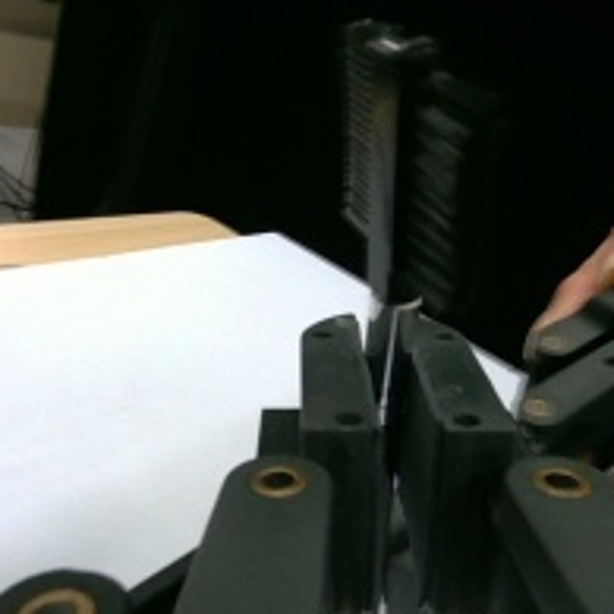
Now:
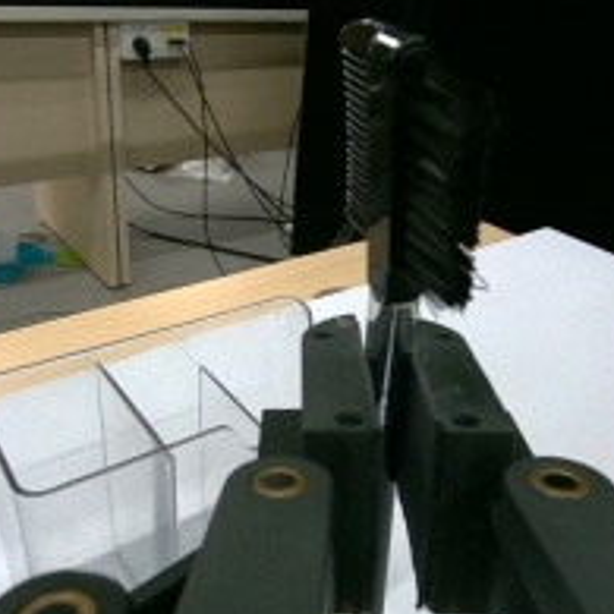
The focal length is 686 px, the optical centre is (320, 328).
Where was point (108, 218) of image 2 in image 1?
out of view
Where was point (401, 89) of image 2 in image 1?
on the gripper
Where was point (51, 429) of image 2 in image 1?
out of view
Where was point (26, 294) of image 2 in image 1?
out of view
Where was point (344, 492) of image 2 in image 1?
on the gripper
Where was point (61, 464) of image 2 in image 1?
out of view
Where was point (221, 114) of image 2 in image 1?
out of view
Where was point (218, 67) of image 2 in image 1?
out of view
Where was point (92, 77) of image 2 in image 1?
out of view
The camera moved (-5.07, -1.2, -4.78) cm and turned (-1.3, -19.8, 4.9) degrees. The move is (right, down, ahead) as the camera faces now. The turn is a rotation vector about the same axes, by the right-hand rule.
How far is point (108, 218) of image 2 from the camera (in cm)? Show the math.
Same point in image 1: out of view, so can't triangulate
Estimated depth ≈ 176.4 cm
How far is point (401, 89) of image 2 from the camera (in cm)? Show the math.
Same point in image 1: it moves with the camera, so can't triangulate
Estimated depth ≈ 8.2 cm
